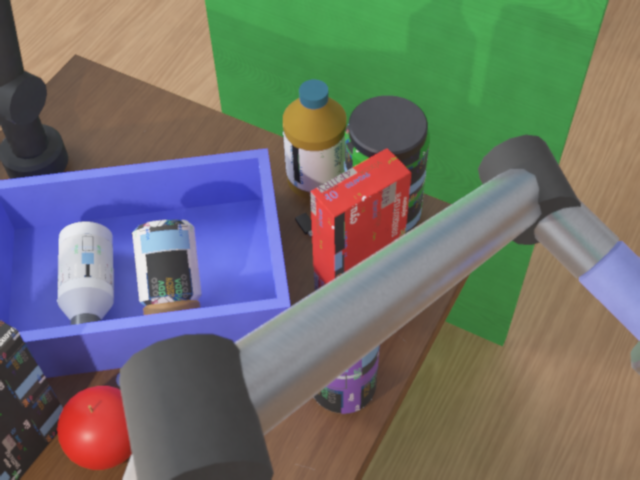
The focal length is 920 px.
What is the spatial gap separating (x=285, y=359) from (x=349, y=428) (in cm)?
48.5

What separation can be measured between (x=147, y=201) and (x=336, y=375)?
0.608 meters

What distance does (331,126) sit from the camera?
3.166 ft

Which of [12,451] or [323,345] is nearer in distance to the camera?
[323,345]

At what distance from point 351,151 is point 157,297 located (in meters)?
0.239

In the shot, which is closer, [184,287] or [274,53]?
[184,287]

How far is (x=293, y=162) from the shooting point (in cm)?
100.6

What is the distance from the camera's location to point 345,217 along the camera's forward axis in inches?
32.77

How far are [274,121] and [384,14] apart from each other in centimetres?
37.7

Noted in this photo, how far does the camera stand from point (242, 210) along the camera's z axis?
1035mm

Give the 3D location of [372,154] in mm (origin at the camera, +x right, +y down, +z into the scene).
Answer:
(51, -83, 901)

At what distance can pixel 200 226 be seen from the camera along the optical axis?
1.023 m

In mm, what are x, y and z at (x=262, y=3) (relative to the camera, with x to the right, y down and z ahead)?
(-87, -358, 1397)

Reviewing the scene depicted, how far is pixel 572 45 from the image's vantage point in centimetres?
117.2

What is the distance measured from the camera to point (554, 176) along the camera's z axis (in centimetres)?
65.4

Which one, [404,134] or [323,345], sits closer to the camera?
[323,345]

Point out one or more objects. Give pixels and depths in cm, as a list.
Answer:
- jar (167, 266): 89.5 cm

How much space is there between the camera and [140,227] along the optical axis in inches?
35.78
